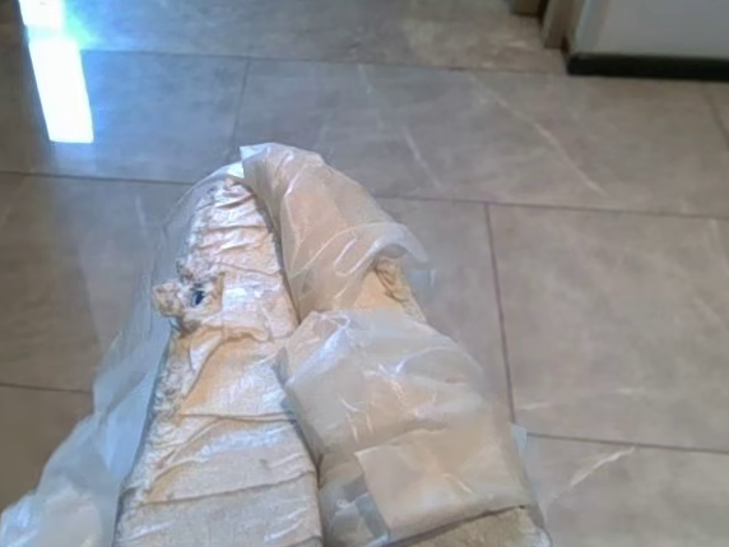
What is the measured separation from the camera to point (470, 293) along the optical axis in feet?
3.947

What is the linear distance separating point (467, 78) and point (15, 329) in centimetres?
93.4

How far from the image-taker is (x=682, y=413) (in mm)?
1103

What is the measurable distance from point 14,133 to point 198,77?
0.357 meters

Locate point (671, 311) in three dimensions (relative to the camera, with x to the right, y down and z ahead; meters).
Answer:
(0.406, 0.051, 1.218)

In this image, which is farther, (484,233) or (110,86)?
(110,86)

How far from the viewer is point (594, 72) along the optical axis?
1.597 meters

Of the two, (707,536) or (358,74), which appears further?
(358,74)

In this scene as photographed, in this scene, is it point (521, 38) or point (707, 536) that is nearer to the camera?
point (707, 536)

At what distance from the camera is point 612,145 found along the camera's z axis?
1.460m

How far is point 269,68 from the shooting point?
5.069 feet

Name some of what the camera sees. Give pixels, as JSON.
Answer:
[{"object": "trash bag", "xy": [33, 545]}]

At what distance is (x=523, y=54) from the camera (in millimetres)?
1636

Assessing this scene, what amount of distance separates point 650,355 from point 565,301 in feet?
0.416

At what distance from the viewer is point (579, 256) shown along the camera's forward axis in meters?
1.275

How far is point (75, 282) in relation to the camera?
1.142 meters

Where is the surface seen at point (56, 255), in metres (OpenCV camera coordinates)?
(-0.460, -0.025, 1.173)

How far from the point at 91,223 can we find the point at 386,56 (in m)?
0.682
